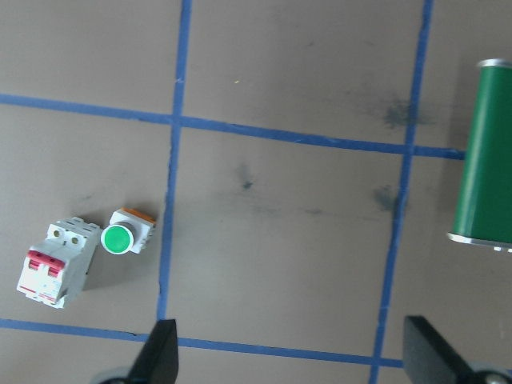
For a two-finger grasp, how wide is the button seen at (118, 238) (mm)? Use a full sentence. Side to side, the width of the button seen at (118, 238) is about 30 mm.
From where this photo was taken, how far away is the button seen at (118, 238) (mm)? Use a full sentence. The distance between the camera and the button seen at (118, 238) comes out to 365 mm.
If you stretched a string from the button seen at (118, 238) straight to the white breaker seen at (52, 265), how long would it be (mm)? Use a full sentence. The button seen at (118, 238) and the white breaker seen at (52, 265) are 62 mm apart.
Find the distance between the white breaker seen at (52, 265) and the camera. Report lengths in mm. Use a full sentence. The picture puts the white breaker seen at (52, 265) at a depth of 344 mm.
